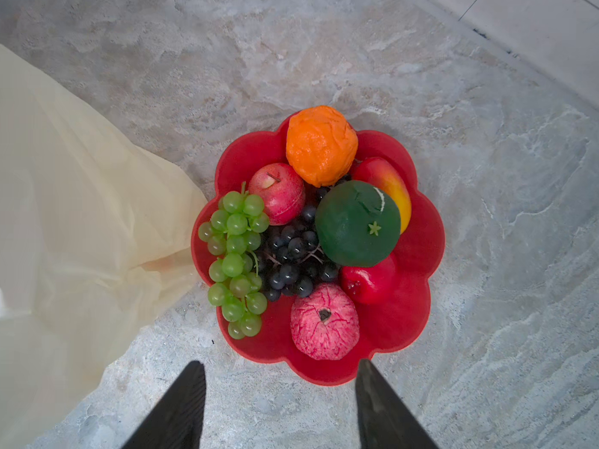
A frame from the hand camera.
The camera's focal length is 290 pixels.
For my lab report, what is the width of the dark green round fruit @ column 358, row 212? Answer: About 7.2 centimetres.
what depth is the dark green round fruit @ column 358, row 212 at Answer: About 24.1 centimetres.
